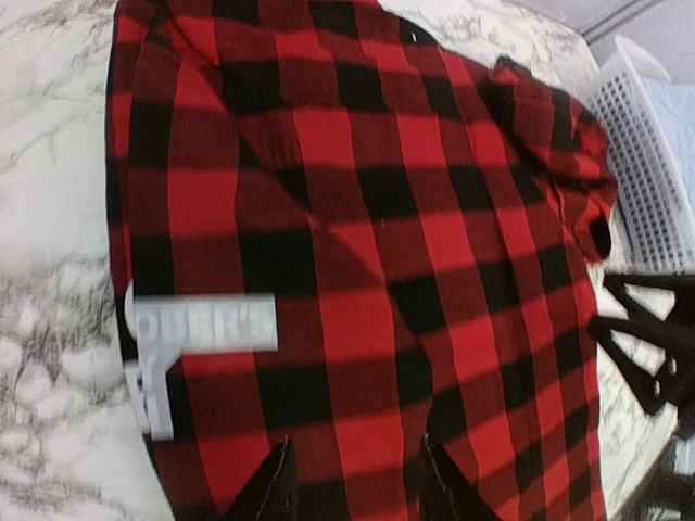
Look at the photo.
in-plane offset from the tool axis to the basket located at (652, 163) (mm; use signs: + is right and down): +344, -65
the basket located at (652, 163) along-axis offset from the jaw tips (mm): 277
